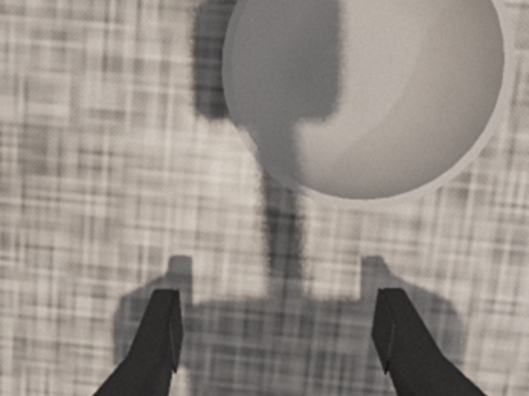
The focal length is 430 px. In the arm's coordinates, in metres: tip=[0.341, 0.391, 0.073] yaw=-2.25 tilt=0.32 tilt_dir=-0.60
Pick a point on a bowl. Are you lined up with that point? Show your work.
Bowl: pixel (368, 61)
Spot straight below the gripper: (274, 283)
Offset right in the picture ≈ 0.034 m
Offset up in the picture ≈ 0.084 m
Picture right, in the arm's axes = (cos(yaw), sin(yaw)) = (cos(-2.25), sin(-2.25)) = (-0.628, -0.778)
Picture up, in the arm's axes = (-sin(yaw), cos(yaw)) = (0.778, -0.628)
Move = offset right · picture right + offset up · picture up = 0.034 · (-0.628, -0.778) + 0.084 · (0.778, -0.628) = (0.044, -0.079) m
Goal = tip + move = (0.341, 0.391) + (0.044, -0.079) = (0.385, 0.312) m
Length of the move = √(0.044² + (-0.079)²) = 0.090 m
Lined up (within 0.02 m)? 0.090 ≥ 0.02, so no
